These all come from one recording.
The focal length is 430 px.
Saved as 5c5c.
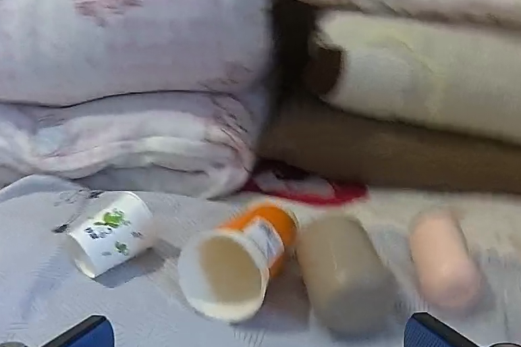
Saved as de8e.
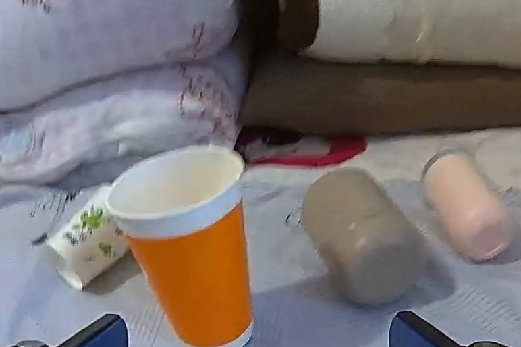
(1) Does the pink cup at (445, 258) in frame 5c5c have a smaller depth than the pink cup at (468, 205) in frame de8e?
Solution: nope
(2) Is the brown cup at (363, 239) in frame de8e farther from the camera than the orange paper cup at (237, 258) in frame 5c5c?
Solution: nope
